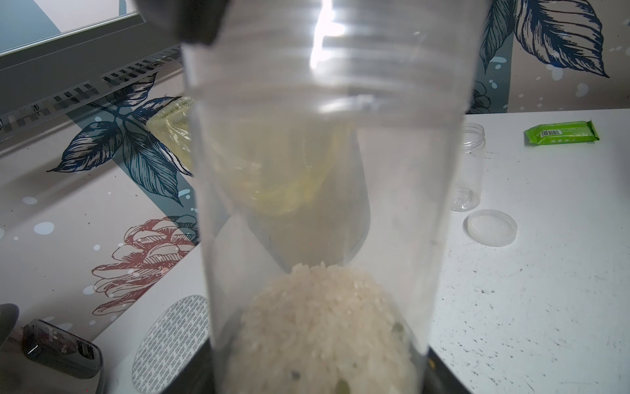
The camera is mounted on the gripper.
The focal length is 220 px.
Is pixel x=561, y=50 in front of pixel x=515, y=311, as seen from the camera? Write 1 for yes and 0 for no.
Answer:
0
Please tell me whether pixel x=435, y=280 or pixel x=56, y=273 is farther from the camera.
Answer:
pixel x=56, y=273
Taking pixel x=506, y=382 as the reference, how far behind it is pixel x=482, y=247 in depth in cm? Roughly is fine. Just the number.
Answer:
10
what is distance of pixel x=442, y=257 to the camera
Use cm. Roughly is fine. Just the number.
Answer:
32
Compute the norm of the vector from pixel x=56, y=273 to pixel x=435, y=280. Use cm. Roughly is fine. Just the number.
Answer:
67
